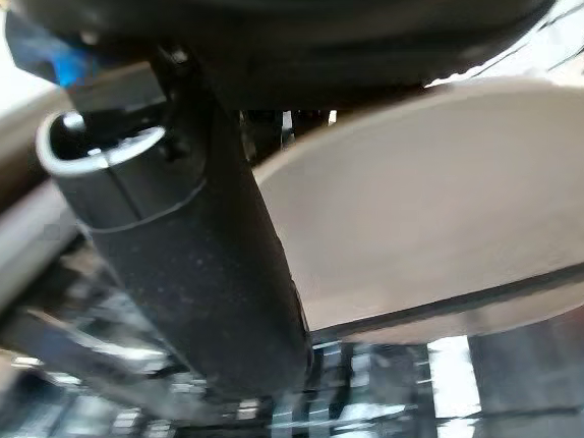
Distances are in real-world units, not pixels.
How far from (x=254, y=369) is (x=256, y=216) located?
43mm

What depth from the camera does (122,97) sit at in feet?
0.151

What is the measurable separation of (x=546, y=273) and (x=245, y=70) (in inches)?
6.48

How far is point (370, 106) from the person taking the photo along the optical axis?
0.090m

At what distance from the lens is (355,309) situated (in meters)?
0.164

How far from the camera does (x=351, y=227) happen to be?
0.407ft

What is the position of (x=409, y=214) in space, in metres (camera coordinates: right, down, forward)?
(0.047, -0.002, 0.124)

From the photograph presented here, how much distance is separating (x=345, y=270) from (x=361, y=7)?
109mm

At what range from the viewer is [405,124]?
0.311 feet

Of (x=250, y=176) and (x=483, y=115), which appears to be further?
(x=483, y=115)

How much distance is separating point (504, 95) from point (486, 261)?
85mm

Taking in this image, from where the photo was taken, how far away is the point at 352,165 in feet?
0.335

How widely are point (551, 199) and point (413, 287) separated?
0.067m

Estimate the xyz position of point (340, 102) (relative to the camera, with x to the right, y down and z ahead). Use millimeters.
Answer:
(13, -31, 83)

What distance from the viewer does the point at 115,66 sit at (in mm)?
44

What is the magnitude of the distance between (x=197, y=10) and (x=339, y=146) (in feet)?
0.194

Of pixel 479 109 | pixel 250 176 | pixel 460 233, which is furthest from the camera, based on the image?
pixel 460 233

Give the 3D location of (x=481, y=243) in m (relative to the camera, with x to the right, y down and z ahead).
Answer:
(0.084, 0.011, 0.137)

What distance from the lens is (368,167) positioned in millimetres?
104

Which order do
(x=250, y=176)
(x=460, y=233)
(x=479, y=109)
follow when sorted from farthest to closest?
1. (x=460, y=233)
2. (x=479, y=109)
3. (x=250, y=176)

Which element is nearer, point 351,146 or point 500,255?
point 351,146

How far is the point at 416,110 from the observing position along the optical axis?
92 millimetres

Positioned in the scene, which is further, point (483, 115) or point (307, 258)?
point (307, 258)
